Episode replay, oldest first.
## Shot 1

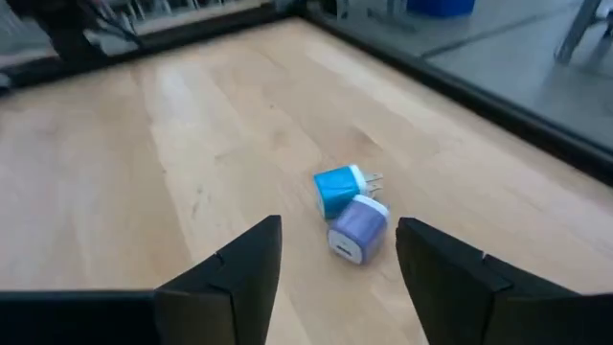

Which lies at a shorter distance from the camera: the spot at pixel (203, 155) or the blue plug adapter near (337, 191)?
the blue plug adapter near (337, 191)
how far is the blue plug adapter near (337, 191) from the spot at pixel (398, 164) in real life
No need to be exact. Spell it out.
eight centimetres
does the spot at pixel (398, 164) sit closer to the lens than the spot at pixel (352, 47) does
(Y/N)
Y
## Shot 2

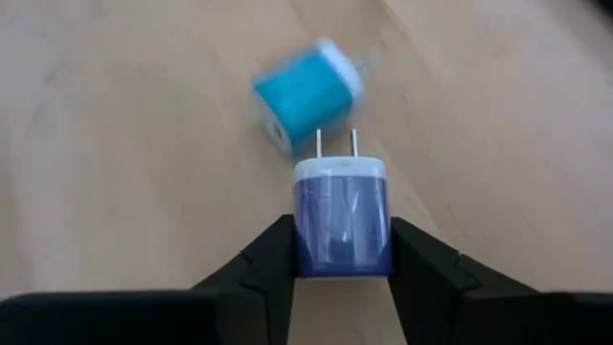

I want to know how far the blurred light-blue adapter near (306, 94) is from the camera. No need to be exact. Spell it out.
ten centimetres
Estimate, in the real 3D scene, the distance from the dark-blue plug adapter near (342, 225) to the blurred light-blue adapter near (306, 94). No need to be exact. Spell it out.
five centimetres
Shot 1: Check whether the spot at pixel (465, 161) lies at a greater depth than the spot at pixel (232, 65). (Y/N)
N
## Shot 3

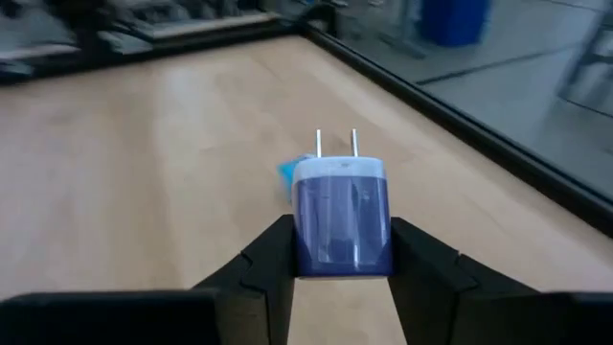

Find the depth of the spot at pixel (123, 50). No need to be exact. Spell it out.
fifty-two centimetres
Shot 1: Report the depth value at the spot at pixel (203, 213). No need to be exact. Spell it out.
twenty-five centimetres
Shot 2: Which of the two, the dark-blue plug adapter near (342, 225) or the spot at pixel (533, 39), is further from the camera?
the spot at pixel (533, 39)
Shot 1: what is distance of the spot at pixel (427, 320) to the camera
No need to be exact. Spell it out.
eight centimetres
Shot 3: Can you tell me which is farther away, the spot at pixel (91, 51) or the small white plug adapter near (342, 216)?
the spot at pixel (91, 51)
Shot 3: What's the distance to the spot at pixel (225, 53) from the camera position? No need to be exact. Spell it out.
fifty-six centimetres
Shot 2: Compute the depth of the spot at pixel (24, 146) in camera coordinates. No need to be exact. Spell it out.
twelve centimetres
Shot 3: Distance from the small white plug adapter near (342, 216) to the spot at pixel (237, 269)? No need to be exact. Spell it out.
three centimetres
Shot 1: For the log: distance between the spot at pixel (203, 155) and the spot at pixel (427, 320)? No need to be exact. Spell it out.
twenty-seven centimetres
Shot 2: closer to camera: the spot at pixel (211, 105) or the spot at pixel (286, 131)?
the spot at pixel (286, 131)
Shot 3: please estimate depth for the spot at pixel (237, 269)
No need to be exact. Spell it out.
seven centimetres
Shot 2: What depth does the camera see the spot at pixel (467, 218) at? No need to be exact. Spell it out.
twelve centimetres
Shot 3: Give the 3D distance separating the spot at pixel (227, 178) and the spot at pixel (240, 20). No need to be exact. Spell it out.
forty-nine centimetres
